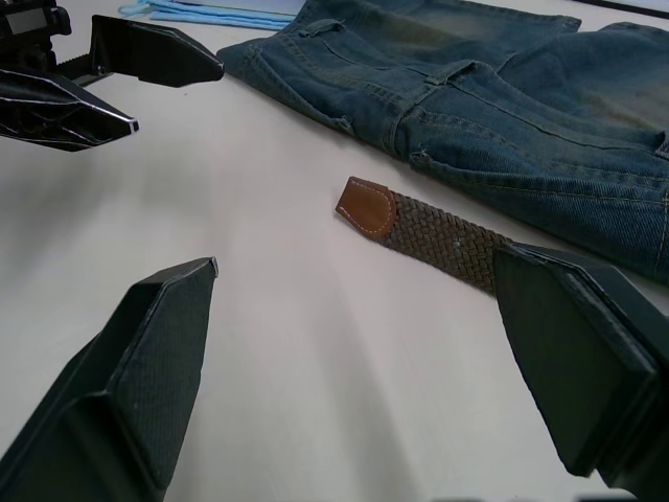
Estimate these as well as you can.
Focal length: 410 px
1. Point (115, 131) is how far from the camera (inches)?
6.5
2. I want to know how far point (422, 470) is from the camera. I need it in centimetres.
14.8
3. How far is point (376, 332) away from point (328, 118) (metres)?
0.192
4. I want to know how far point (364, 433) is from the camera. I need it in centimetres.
15.9
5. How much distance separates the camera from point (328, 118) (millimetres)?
318
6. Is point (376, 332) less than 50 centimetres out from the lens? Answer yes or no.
Yes.
